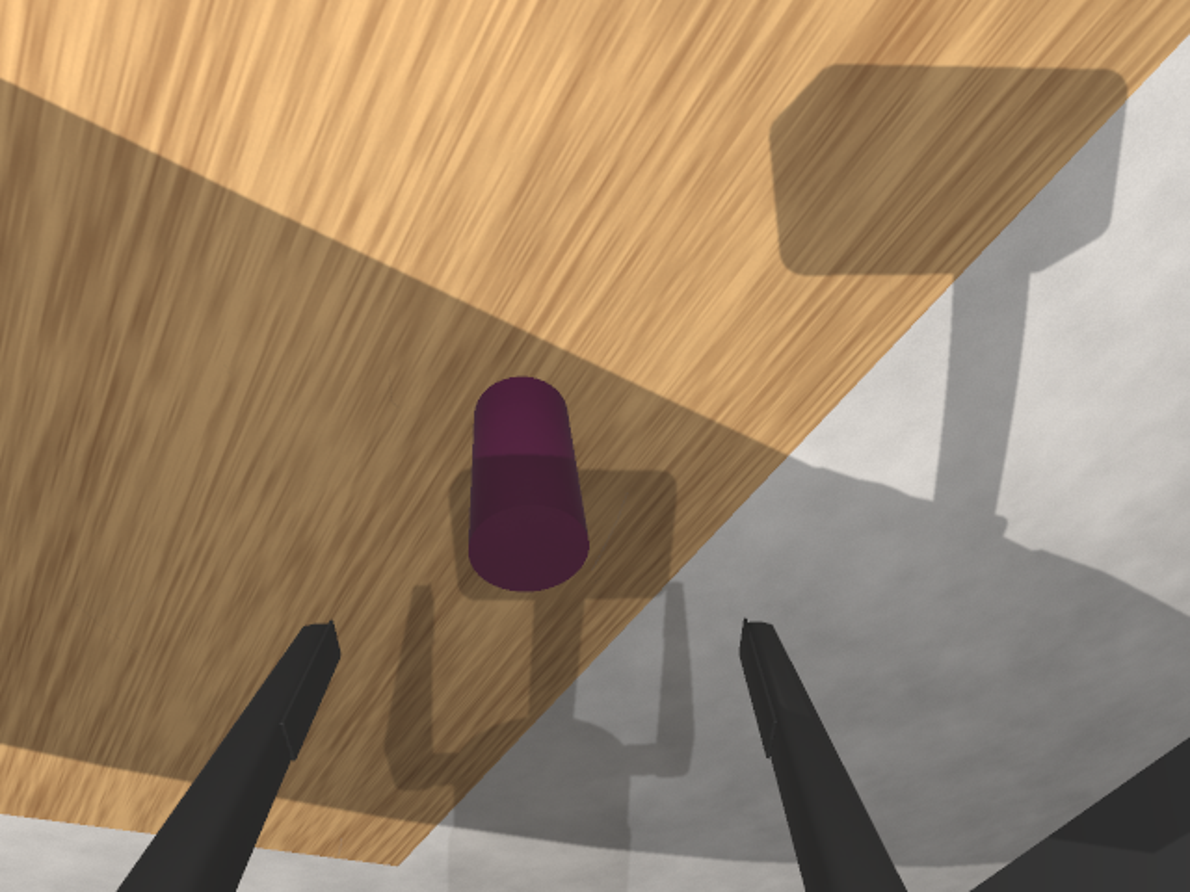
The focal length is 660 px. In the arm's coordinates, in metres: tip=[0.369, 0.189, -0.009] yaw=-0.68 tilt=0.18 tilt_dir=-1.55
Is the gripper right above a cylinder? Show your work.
Cylinder: pixel (525, 489)
Where the gripper would land: (531, 518)
Error right in the image ≈ -0.002 m
Error up in the image ≈ 0.005 m
Image right, in the arm's axes = (cos(yaw), sin(yaw)) = (cos(-0.68), sin(-0.68)) = (0.778, -0.629)
Image up, in the arm's axes = (-sin(yaw), cos(yaw)) = (0.629, 0.778)
Move = error right * image right + error up * image up = -0.002 * (0.778, -0.629) + 0.005 * (0.629, 0.778) = (0.002, 0.005) m
Goal = tip + move = (0.369, 0.189) + (0.002, 0.005) = (0.371, 0.194) m
Distance to move = sqrt(0.002^2 + 0.005^2) = 0.005 m
Lined up (within 0.02 m)? 0.005 < 0.02, so yes
